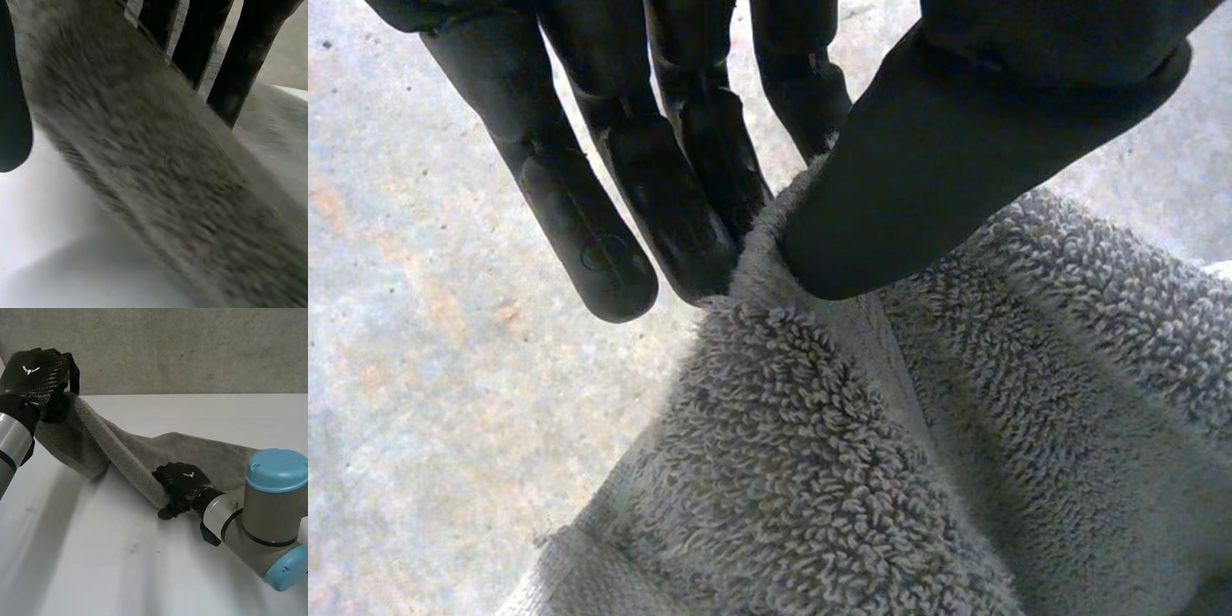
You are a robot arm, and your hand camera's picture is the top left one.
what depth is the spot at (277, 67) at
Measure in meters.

0.660 meters

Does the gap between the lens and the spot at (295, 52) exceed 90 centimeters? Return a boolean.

false

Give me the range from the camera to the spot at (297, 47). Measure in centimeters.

63.0 centimeters

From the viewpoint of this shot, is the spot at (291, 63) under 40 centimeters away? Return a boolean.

false

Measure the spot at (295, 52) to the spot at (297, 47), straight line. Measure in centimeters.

0.9 centimeters

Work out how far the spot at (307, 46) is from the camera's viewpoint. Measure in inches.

24.4 inches

